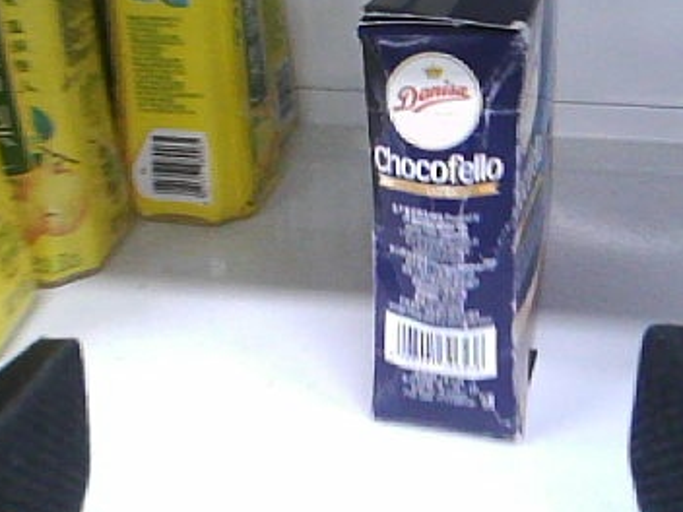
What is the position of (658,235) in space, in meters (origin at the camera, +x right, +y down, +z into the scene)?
(0.128, -0.008, 0.385)

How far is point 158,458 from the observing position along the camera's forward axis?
0.275 metres

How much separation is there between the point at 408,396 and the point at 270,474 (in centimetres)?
4.3

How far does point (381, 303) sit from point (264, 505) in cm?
6.0

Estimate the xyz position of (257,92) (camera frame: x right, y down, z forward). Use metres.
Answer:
(-0.035, -0.069, 0.396)

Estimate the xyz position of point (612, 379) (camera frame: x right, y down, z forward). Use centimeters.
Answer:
(8.4, 3.8, 30.0)

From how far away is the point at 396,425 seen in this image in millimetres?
283

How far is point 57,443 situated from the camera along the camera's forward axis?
0.350 ft

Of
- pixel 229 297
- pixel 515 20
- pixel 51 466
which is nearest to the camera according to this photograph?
pixel 51 466

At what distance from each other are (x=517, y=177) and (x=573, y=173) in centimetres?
21.8

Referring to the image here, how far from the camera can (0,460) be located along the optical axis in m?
0.092

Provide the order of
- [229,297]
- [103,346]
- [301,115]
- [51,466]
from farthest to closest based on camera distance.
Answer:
[301,115] > [229,297] > [103,346] > [51,466]

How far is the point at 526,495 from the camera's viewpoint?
0.256m

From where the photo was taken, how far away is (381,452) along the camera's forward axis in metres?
0.273

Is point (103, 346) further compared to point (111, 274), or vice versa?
point (111, 274)

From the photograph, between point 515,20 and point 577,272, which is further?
point 577,272

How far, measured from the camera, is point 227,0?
36.1 centimetres

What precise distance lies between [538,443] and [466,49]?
0.389 feet

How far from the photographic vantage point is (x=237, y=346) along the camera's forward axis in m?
0.322

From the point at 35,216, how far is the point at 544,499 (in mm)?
199

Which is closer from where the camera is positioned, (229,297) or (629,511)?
(629,511)

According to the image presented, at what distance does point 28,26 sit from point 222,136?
9.2 centimetres

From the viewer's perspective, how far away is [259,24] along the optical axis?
397mm
